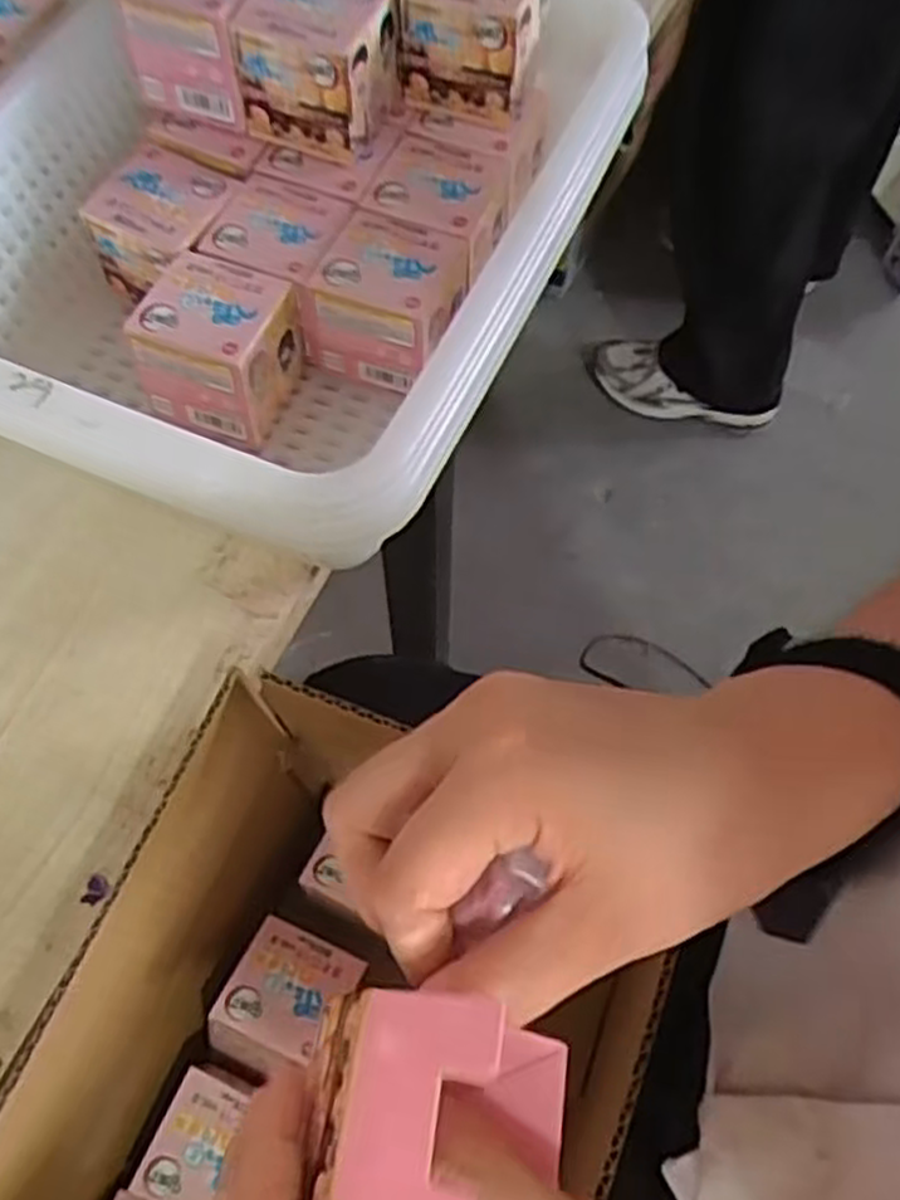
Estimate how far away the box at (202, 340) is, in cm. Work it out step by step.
Endpoints: (125, 321), (298, 383)
Physical size ≈ 9.1 cm
Size in pixels = √((298 − 125)² + (383 − 321)²) = 184 px
Focal length ≈ 930 px
Depth = focal length × physical size / size in pixels = 930 × 9.1 / 184 = 46.0 cm
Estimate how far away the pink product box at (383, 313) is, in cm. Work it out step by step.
Endpoints: (418, 230), (335, 374)
Physical size ≈ 8.5 cm
Size in pixels = √((418 − 335)² + (374 − 230)²) = 166 px
Depth = focal length × physical size / size in pixels = 930 × 8.5 / 166 = 47.6 cm
